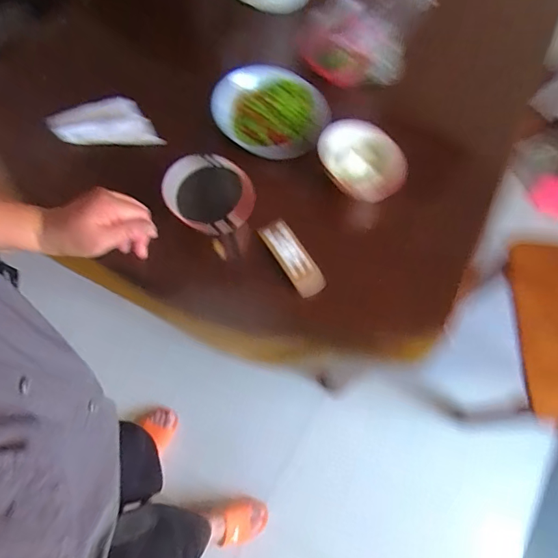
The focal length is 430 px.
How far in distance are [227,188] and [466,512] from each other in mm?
1113

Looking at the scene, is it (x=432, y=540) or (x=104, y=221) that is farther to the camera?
(x=432, y=540)

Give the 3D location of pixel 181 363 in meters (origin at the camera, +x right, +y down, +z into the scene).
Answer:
(-0.314, 0.272, 1.375)

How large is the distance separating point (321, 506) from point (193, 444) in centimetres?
42.2

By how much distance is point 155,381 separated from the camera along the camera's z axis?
4.408 feet

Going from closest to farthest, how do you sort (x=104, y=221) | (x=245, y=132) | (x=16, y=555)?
(x=16, y=555) → (x=104, y=221) → (x=245, y=132)

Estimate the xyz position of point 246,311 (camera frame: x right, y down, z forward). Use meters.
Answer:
(-0.055, 0.056, 0.731)

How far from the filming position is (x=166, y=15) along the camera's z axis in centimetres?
136.7

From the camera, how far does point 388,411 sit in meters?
1.328

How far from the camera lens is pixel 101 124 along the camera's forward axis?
693mm

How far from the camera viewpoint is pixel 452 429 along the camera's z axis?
124.8 centimetres

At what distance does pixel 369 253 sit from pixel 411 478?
0.864 metres

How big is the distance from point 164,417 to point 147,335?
27.8 cm

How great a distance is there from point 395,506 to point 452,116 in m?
1.312

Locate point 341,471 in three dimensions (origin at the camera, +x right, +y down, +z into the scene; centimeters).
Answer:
(18.9, 58.4, 130.2)

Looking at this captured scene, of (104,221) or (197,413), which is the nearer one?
(104,221)

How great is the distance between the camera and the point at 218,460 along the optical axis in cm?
129.6

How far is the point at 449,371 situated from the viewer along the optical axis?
1.258 meters

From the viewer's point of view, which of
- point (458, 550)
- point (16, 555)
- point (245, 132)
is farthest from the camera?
point (458, 550)

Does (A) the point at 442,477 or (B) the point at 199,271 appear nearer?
(B) the point at 199,271

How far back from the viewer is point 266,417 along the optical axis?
1357 mm

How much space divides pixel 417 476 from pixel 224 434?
0.586 meters

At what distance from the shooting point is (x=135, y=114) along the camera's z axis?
72.4 centimetres
